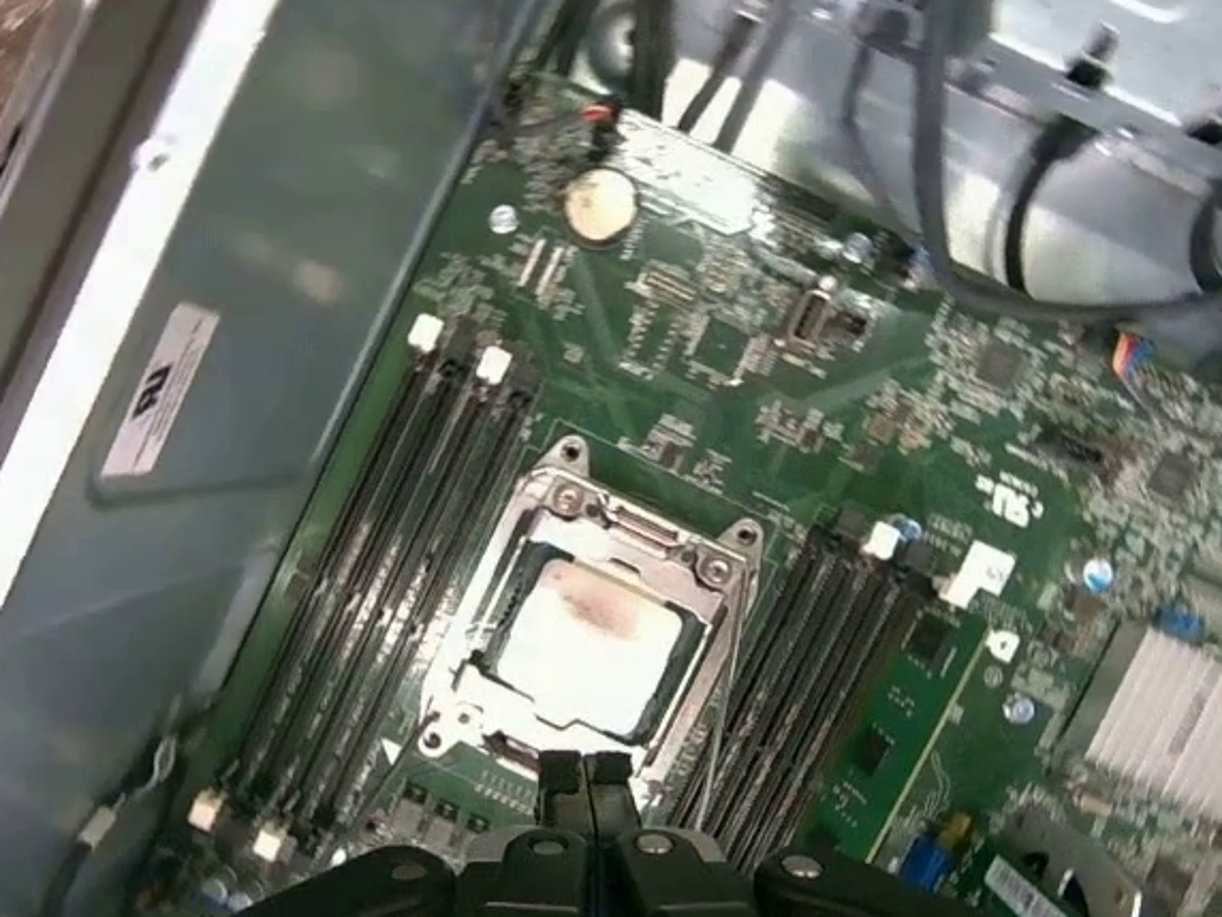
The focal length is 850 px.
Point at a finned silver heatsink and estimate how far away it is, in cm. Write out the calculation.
Location: (1158, 740)
Edges: (1152, 789), (1203, 648)
Apparent span = √((1203 - 1152)² + (789 - 648)²) = 150 px
True span ≈ 4.2 cm
Depth = focal length · true span / apparent span = 850 · 4.2 / 150 = 23.8 cm
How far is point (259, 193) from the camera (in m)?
0.14
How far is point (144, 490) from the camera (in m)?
0.15
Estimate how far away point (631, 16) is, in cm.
25.5
